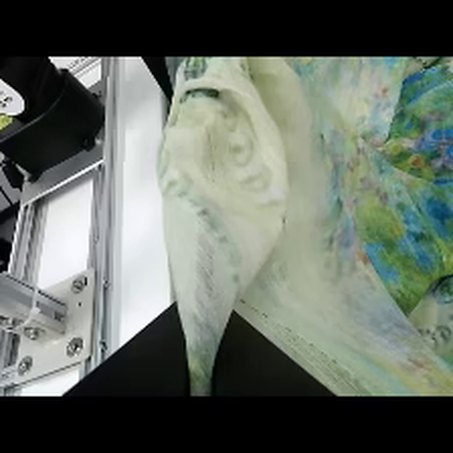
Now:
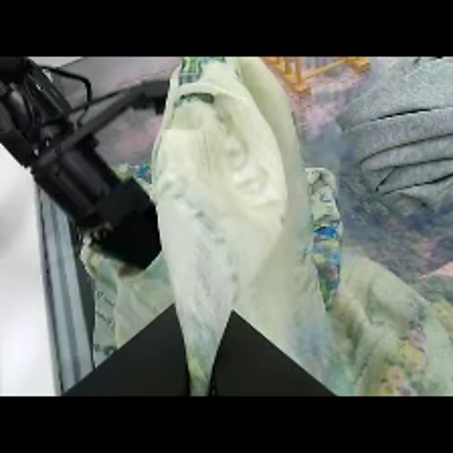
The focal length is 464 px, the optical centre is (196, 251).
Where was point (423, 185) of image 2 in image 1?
out of view
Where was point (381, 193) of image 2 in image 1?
out of view
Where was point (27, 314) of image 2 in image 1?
[142, 187]
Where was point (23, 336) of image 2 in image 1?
[138, 210]
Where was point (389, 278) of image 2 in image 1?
out of view
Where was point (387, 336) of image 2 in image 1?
out of view
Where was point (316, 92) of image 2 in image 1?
out of view
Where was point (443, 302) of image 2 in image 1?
out of view
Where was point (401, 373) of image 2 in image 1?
out of view
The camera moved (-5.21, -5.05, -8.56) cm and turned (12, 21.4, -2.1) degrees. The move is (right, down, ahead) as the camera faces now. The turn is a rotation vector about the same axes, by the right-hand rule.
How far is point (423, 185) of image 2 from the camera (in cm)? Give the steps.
Same point in image 1: out of view, so can't triangulate
Estimated depth ≈ 57.6 cm
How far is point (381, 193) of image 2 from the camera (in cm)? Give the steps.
Same point in image 1: out of view, so can't triangulate
Estimated depth ≈ 58.5 cm
